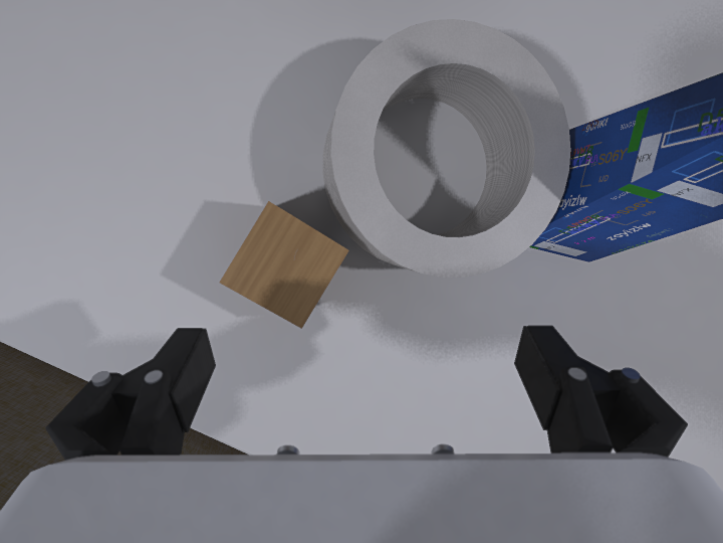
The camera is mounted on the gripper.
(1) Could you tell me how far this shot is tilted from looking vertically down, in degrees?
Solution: 11
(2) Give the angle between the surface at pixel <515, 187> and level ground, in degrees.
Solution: 90
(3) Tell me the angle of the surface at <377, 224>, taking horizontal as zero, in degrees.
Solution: 0
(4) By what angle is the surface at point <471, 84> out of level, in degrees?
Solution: 90
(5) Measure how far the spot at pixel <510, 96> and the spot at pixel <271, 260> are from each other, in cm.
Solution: 13.2
